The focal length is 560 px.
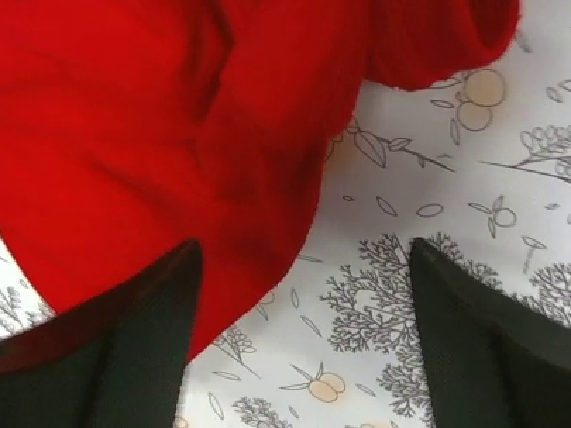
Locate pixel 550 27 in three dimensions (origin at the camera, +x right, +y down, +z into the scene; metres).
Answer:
(0.061, -0.043, 0.122)

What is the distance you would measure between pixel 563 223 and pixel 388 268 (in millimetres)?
51

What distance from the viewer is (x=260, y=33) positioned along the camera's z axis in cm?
10.4

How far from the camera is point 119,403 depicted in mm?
87

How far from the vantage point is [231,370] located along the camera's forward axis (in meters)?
0.210

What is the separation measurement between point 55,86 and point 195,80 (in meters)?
0.044

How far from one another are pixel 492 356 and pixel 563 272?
0.282 feet

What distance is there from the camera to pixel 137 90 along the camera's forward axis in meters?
0.131

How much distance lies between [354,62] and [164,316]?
0.063 meters

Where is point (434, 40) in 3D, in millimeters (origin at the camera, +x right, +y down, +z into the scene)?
(29, -34, 105)

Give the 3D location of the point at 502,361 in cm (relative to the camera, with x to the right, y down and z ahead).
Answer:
(2.9, 2.0, 7.5)

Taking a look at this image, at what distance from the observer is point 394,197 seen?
155mm

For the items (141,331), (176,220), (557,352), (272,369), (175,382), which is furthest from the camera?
(272,369)

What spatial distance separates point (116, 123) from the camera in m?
0.147

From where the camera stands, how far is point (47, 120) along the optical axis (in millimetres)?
155

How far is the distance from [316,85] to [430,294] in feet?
0.167

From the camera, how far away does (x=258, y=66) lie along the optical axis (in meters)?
0.107

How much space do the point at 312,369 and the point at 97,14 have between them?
0.440ft

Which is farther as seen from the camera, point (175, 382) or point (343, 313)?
point (343, 313)

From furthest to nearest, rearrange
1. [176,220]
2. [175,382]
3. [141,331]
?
[176,220] → [175,382] → [141,331]

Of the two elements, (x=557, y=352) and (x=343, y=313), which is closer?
(x=557, y=352)

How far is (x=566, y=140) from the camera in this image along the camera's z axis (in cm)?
13.3

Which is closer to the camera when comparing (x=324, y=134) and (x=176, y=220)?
(x=324, y=134)
